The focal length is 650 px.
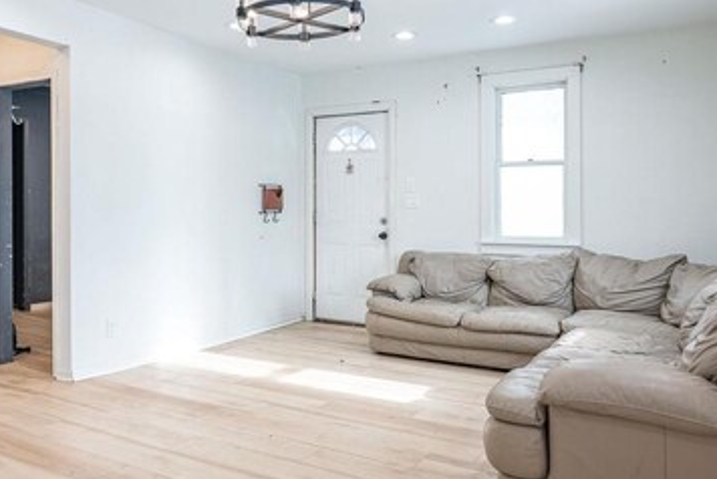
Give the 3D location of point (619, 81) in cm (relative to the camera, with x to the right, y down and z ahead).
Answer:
(205, -127, 554)

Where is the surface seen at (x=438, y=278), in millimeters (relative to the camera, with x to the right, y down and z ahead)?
(644, 327, 5674)

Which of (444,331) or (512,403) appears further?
(444,331)

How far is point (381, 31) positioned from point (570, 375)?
3440mm

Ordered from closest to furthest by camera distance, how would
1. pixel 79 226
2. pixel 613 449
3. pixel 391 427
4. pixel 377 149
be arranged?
pixel 613 449 < pixel 391 427 < pixel 79 226 < pixel 377 149

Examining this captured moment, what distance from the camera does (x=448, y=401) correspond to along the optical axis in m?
4.13

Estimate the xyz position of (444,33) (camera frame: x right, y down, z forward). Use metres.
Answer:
(0.65, -1.63, 5.27)

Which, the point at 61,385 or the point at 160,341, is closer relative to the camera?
the point at 61,385

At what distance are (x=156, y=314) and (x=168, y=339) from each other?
0.24 m

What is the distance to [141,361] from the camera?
478 cm

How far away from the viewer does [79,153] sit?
166 inches

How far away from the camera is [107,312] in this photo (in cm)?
448

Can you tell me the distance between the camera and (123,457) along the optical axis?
2992mm

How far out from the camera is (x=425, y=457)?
10.4 ft

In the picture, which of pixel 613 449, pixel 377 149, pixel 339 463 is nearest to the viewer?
pixel 613 449

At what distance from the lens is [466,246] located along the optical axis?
6.06 m

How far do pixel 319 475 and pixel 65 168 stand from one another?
268cm

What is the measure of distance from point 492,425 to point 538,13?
328cm

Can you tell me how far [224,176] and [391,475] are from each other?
3449 millimetres

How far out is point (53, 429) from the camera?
331cm

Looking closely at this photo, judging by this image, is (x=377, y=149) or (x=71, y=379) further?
(x=377, y=149)

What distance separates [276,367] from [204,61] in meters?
2.63

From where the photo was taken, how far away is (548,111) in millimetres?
5834
